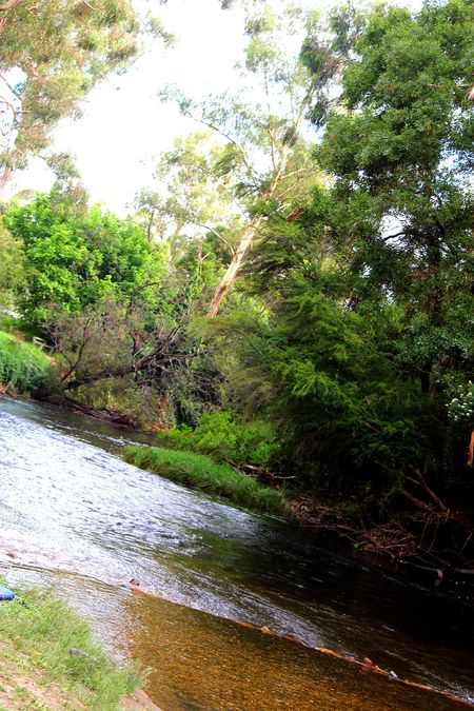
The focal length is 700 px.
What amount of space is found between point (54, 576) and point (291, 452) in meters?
11.7

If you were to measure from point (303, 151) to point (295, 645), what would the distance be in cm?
2929

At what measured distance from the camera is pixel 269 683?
551 cm

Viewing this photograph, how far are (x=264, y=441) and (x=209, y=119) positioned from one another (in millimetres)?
18546

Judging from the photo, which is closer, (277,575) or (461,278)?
(277,575)

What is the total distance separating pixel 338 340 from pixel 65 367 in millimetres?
17168

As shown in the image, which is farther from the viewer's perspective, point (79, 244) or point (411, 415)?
point (79, 244)

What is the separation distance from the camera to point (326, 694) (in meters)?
5.61

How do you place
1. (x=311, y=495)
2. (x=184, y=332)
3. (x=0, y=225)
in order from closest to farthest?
1. (x=311, y=495)
2. (x=184, y=332)
3. (x=0, y=225)

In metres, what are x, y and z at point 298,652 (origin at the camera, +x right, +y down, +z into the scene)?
(0.59, 2.82, 6.67)

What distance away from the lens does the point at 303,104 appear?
32094 mm

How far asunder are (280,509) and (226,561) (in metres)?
8.12

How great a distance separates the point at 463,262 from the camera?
13.8 m

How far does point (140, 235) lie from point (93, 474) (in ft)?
96.5

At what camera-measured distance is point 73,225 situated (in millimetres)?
38844

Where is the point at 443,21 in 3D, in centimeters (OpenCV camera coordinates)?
(476, -768, 1614)

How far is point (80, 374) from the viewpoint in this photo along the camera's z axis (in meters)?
28.7

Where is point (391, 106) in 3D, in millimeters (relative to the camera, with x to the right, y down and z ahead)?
(3420, -5510, 15562)

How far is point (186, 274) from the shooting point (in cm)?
3475

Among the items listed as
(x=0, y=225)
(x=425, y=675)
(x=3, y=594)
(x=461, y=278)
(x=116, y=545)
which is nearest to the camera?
(x=3, y=594)

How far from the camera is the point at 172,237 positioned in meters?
58.3

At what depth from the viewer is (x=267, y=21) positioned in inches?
1252

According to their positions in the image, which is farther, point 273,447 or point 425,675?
point 273,447
